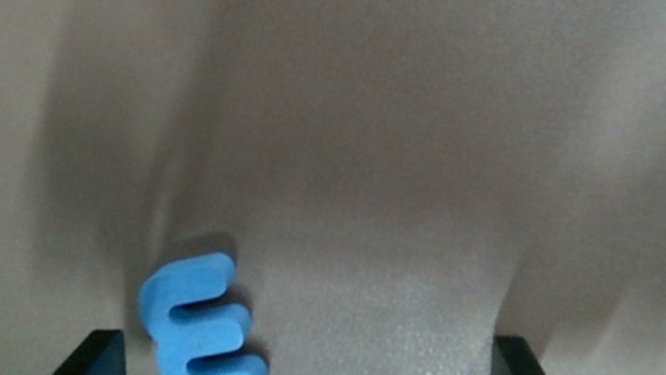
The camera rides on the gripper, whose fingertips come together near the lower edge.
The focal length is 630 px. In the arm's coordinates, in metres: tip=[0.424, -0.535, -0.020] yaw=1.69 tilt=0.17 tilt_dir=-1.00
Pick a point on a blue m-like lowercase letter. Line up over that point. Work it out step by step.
Blue m-like lowercase letter: at (198, 332)
Spot straight below the gripper: (310, 366)
Offset right in the image ~ -0.022 m
Offset up in the image ~ 0.019 m
Image right, in the arm's axes = (cos(yaw), sin(yaw)) = (cos(1.69), sin(1.69)) = (-0.119, 0.993)
Image up, in the arm's axes = (-sin(yaw), cos(yaw)) = (-0.993, -0.119)
Move = offset right * image right + offset up * image up = -0.022 * (-0.119, 0.993) + 0.019 * (-0.993, -0.119) = (-0.016, -0.024) m
Goal = tip + move = (0.424, -0.535) + (-0.016, -0.024) = (0.408, -0.559) m
Length of the move = sqrt((-0.016)**2 + (-0.024)**2) = 0.029 m
Lined up before the move (within 0.02 m)? 0.029 >= 0.02, so no
